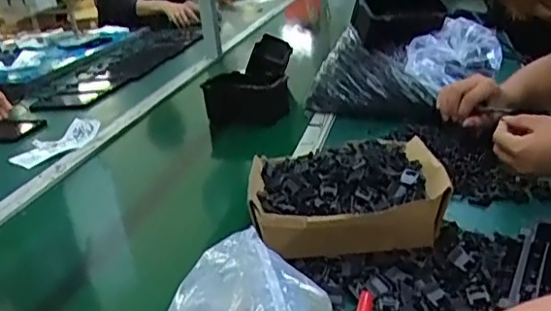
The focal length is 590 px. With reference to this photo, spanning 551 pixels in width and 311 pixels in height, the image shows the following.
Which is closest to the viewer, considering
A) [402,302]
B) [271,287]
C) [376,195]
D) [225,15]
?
[271,287]

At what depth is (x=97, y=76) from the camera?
1.619 meters

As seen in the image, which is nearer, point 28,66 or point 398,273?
point 398,273

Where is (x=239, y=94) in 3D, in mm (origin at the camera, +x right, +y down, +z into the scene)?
(-69, -114, 1107)

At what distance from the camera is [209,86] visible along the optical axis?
3.858 feet

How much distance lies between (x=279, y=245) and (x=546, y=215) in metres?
0.349

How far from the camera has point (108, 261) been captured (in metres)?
2.152

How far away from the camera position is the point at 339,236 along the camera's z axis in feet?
2.092

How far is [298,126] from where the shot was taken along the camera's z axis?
1.141m

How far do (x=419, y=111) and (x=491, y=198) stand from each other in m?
0.268

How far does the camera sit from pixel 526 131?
2.556ft

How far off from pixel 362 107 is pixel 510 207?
1.233 feet

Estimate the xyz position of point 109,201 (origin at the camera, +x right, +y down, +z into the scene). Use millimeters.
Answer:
(-652, 181, 2303)

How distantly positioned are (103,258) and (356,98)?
1.399 meters

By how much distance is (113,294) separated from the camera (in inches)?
82.08

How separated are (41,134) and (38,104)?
5.28 inches

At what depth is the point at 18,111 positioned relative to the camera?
4.576ft

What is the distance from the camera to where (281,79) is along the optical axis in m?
1.177

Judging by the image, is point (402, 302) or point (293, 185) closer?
point (402, 302)

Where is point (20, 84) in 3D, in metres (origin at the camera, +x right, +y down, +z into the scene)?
(-0.696, -0.195, 1.607)

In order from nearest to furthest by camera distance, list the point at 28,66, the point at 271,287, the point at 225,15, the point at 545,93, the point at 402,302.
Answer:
1. the point at 271,287
2. the point at 402,302
3. the point at 545,93
4. the point at 28,66
5. the point at 225,15

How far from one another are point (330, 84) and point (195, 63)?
639 mm

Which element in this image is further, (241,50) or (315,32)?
(315,32)
